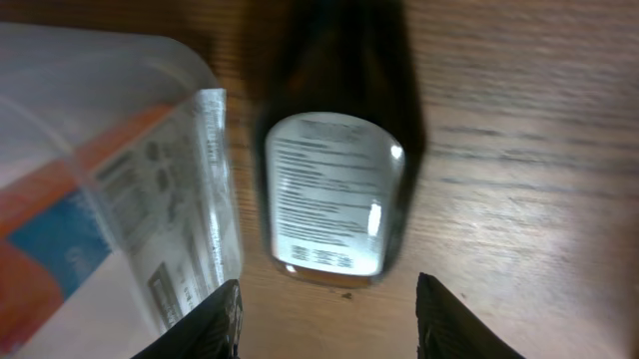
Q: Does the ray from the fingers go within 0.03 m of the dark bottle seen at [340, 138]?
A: no
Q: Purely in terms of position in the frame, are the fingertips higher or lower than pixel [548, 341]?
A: higher
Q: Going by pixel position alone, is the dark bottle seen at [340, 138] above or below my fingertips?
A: above
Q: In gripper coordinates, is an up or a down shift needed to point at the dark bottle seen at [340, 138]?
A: up
